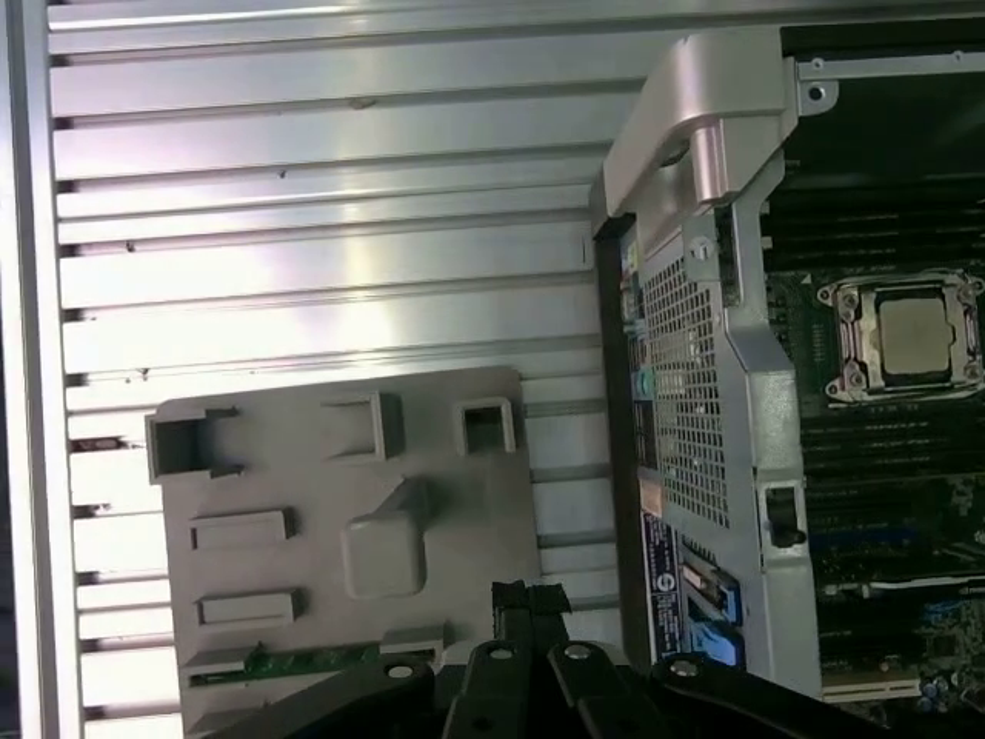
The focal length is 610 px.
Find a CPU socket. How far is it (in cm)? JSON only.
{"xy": [908, 327], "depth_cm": 35.1}
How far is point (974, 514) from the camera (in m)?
0.356
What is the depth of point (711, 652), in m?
0.235
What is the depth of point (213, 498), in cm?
35.6
